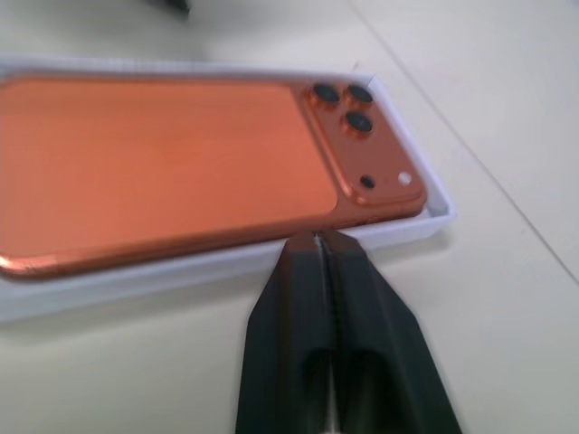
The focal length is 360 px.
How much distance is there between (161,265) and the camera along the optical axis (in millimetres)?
103

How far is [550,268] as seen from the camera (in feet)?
0.621

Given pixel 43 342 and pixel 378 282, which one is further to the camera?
pixel 43 342

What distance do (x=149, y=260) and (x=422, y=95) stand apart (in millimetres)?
216

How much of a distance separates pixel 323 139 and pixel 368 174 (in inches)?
0.94

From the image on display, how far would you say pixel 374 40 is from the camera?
264mm

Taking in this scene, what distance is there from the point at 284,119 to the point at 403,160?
54 mm

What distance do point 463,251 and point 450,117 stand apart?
109mm

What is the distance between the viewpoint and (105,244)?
9.8 cm

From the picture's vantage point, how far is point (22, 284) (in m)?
0.095

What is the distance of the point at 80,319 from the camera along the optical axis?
11.1 cm

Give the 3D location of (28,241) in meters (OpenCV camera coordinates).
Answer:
(-0.067, 0.007, 0.093)

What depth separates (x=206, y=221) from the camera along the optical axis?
0.107 m

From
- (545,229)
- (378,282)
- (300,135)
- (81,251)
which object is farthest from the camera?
(545,229)

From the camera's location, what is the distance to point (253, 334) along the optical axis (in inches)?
2.48

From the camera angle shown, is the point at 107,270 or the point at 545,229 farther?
the point at 545,229

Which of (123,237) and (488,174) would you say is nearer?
(123,237)

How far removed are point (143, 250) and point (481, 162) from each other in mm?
208

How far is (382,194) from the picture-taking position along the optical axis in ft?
0.452

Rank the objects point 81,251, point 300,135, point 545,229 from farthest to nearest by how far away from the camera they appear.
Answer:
point 545,229, point 300,135, point 81,251

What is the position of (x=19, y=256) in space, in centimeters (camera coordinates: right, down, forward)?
(-6.9, 1.0, 9.2)

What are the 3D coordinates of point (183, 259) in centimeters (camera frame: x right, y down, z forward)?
(-3.0, 1.3, 10.5)

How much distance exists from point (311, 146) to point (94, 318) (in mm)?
98
